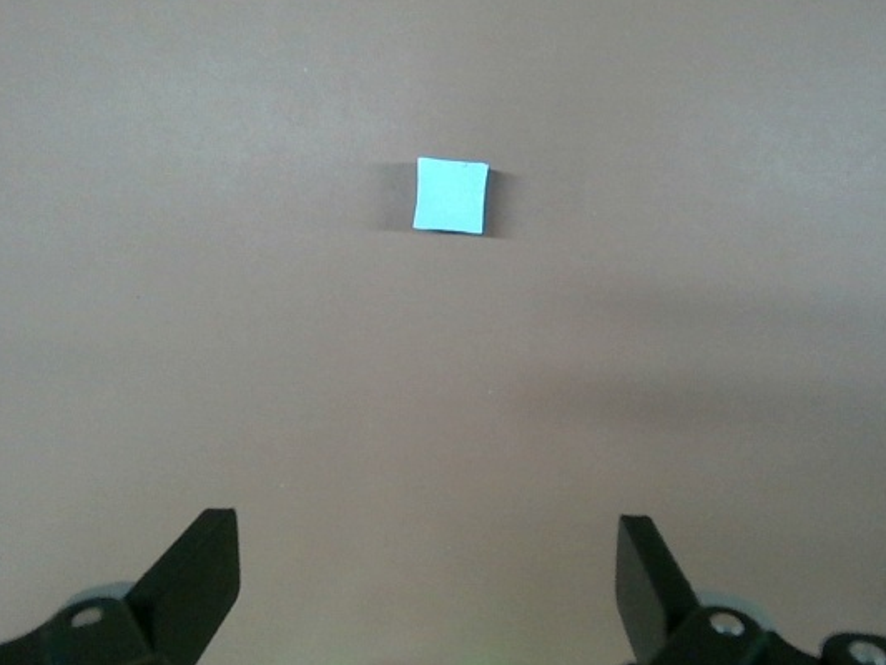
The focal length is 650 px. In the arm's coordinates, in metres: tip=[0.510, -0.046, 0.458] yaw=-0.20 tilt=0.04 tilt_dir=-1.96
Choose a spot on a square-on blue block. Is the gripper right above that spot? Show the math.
Square-on blue block: at (451, 188)
Spot straight below the gripper: (462, 310)
Error right in the picture ≈ -0.006 m
Error up in the picture ≈ 0.113 m
Picture right, in the arm's axes = (cos(yaw), sin(yaw)) = (cos(-0.20), sin(-0.20)) = (0.980, -0.199)
Picture up, in the arm's axes = (-sin(yaw), cos(yaw)) = (0.199, 0.980)
Move = error right × picture right + error up × picture up = -0.006 × (0.980, -0.199) + 0.113 × (0.199, 0.980) = (0.017, 0.112) m
Goal = tip + move = (0.510, -0.046) + (0.017, 0.112) = (0.527, 0.066) m
Distance to move = √(0.017² + 0.112²) = 0.113 m
Lined up (within 0.02 m)? 0.113 ≥ 0.02, so no
